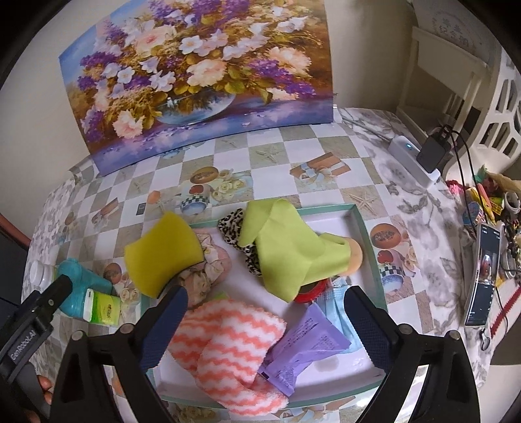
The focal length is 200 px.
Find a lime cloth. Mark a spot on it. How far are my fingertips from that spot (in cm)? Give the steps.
Where the fingertips would meet: at (265, 284), depth ≈ 12.9 cm
Lime cloth: at (295, 257), depth ≈ 20.8 cm
Forward = object depth − fingertip depth = 20.8 − 12.9 = 7.9 cm
Right of the fingertips ≈ 3.3 cm
Down from the fingertips ≈ -0.6 cm
Straight-line distance = √(forward² + right² + down²) = √(7.9² + 3.3² + (-0.6)²) = 8.6 cm
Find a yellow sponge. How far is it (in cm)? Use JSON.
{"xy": [171, 247], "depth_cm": 21.0}
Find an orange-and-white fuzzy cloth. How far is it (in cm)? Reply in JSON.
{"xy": [221, 341], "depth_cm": 15.3}
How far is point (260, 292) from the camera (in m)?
0.23
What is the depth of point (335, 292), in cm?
20.5
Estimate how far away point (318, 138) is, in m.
0.34
